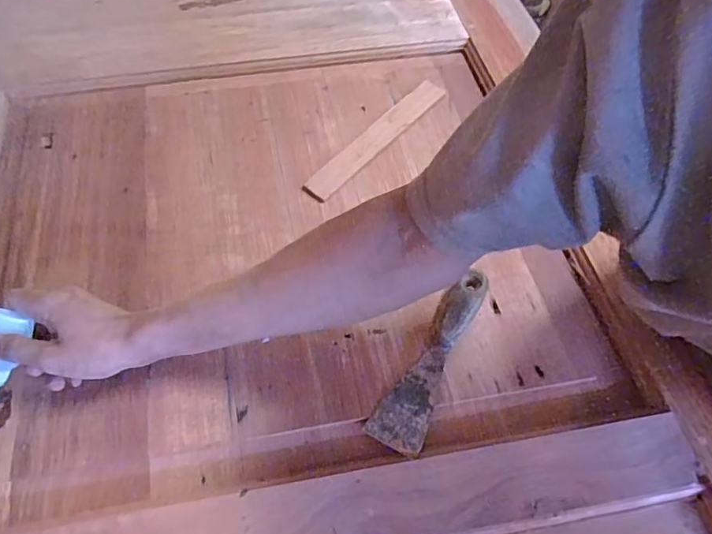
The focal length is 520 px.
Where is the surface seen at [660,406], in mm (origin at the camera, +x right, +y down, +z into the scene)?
(259, 119, 466)

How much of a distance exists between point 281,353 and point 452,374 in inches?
6.05

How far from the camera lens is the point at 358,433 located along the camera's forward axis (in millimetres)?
436

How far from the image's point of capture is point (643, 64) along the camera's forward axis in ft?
0.783

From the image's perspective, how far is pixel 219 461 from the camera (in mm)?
413

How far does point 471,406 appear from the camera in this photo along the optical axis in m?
0.457

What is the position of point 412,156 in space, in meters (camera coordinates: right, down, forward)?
(0.064, -0.128, 0.607)

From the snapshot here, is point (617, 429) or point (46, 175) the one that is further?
point (46, 175)

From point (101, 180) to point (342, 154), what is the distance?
0.272 metres

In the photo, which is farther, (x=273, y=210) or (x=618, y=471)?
(x=273, y=210)

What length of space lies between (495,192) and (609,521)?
291 millimetres

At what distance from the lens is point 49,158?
0.565 metres

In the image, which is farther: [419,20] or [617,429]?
[419,20]

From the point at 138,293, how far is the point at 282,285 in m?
0.176

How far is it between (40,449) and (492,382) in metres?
0.390

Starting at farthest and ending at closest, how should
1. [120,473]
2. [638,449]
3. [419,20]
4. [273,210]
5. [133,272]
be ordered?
1. [419,20]
2. [273,210]
3. [133,272]
4. [638,449]
5. [120,473]

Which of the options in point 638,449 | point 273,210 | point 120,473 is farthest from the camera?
point 273,210

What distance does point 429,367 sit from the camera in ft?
1.512

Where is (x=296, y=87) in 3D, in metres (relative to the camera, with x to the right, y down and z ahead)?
(-0.078, -0.229, 0.655)

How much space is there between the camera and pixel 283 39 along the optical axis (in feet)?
2.270

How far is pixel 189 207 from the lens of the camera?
1.772ft

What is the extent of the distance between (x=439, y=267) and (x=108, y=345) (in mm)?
260

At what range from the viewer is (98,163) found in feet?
1.849
